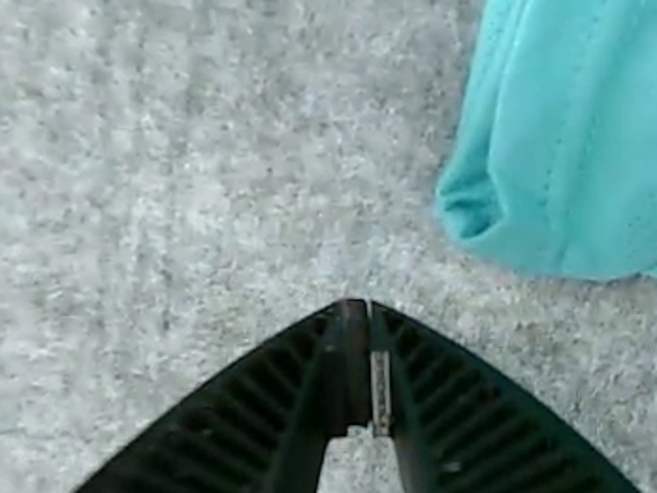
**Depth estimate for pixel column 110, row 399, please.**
17.0 centimetres.

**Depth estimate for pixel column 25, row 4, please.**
14.1 centimetres.

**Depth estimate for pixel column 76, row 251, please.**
15.8 centimetres.

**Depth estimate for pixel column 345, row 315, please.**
12.2 centimetres.

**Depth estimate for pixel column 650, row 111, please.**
13.0 centimetres.

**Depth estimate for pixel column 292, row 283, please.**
15.5 centimetres.

